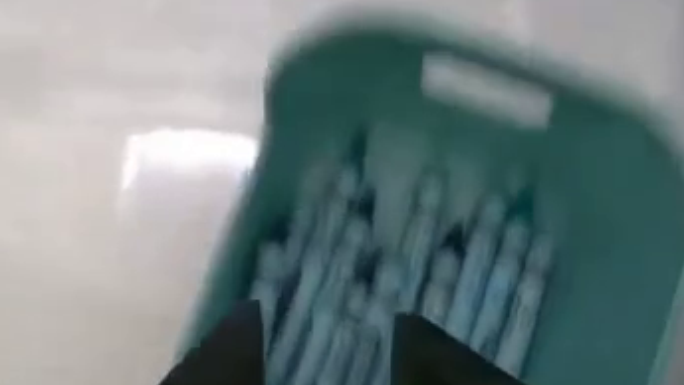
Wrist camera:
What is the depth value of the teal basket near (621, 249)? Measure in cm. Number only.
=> 17.6
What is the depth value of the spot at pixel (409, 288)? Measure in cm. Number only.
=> 18.8
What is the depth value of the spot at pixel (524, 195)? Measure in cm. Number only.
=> 19.8
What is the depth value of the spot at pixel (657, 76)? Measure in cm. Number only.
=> 22.0
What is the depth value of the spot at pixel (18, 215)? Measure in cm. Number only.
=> 20.0
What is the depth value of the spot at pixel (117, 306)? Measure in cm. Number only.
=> 19.7
